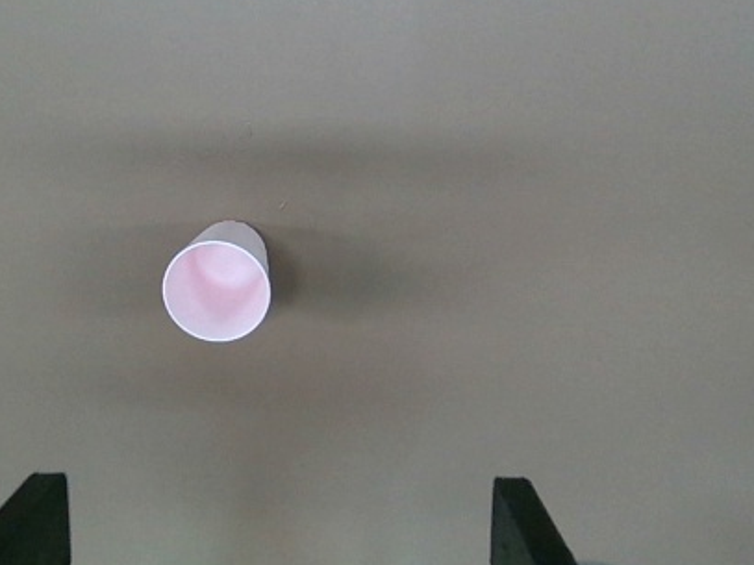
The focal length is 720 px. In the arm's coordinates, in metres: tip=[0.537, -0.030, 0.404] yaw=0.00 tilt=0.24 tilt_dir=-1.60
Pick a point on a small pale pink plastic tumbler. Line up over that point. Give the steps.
Small pale pink plastic tumbler: pixel (219, 278)
Where the gripper would land: (317, 127)
Error right in the picture: about -0.081 m
Error up in the picture: about -0.116 m
Picture right, in the arm's axes = (cos(yaw), sin(yaw)) = (cos(0.00), sin(0.00)) = (1.000, 0.000)
Picture up, in the arm's axes = (-sin(yaw), cos(yaw)) = (0.000, 1.000)
Move = error right * picture right + error up * picture up = -0.081 * (1.000, 0.000) + (-0.116) * (0.000, 1.000) = (-0.081, -0.116) m
New position = tip + move = (0.537, -0.030) + (-0.081, -0.116) = (0.456, -0.146) m
Distance to move = sqrt((-0.081)^2 + (-0.116)^2) = 0.141 m
Lined up to begin with (within 0.02 m)? 0.141 >= 0.02, so no
